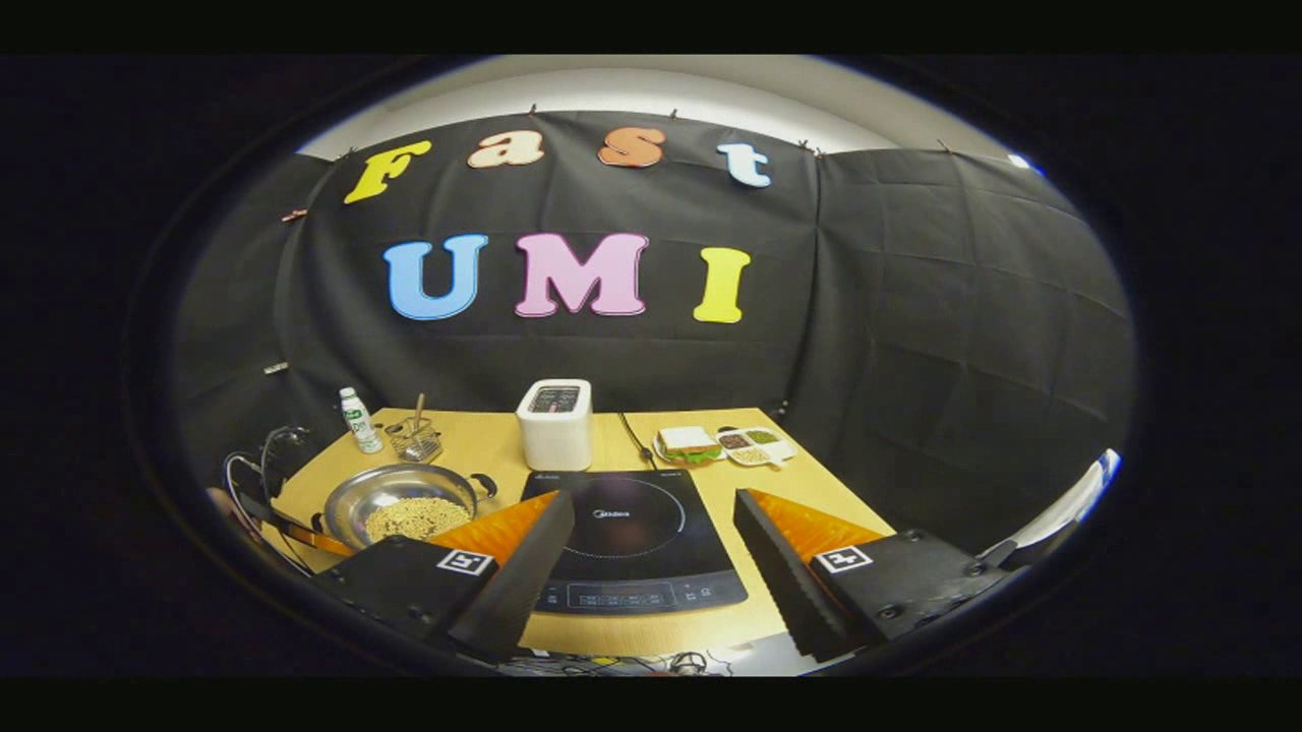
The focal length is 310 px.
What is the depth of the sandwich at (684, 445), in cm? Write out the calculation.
True span ≈ 12.2 cm
Edges: (657, 447), (718, 443)
Apparent span = sqrt((718 - 657)^2 + (447 - 443)^2) = 61 px
Distance = focal length * true span / apparent span = 310 * 12.2 / 61 = 62.0 cm
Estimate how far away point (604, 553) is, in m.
0.341
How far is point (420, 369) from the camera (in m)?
0.814
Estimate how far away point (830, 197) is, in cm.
77.3
